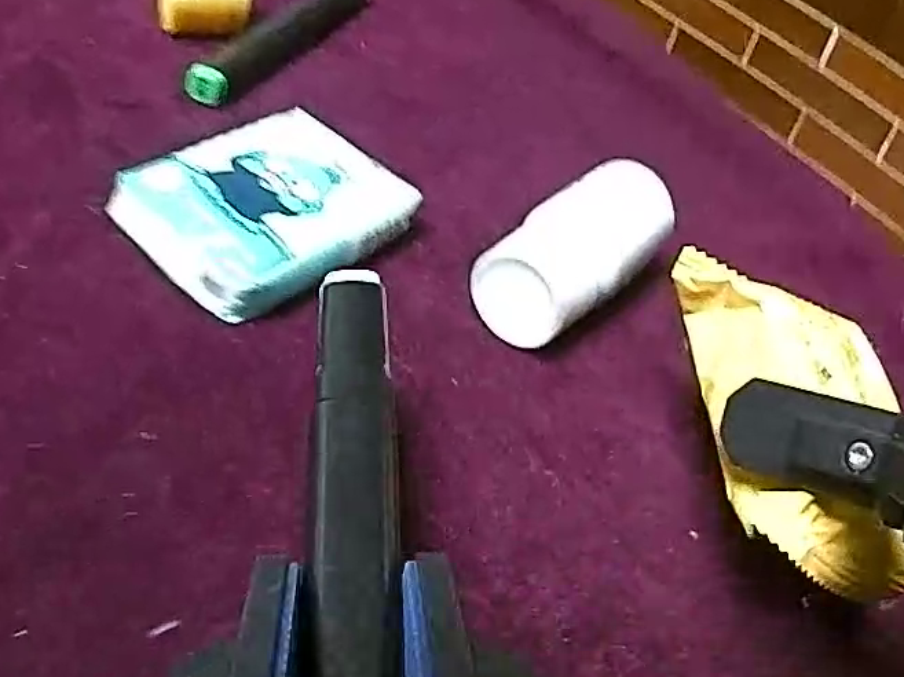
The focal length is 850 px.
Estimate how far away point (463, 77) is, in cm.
34.7
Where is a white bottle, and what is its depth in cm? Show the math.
Location: (570, 252)
Opposite edges: (538, 205), (608, 300)
Size in the image = √((608 − 538)² + (300 − 205)²) = 118 px
Actual size ≈ 3.3 cm
Depth = focal length × actual size / size in the image = 850 × 3.3 / 118 = 23.8 cm
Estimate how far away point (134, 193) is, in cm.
21.8
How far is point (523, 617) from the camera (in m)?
0.173
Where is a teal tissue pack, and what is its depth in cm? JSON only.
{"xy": [259, 209], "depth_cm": 22.0}
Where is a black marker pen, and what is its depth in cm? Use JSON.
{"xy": [354, 487], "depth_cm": 13.1}
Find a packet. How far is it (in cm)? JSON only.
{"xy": [809, 330], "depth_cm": 16.9}
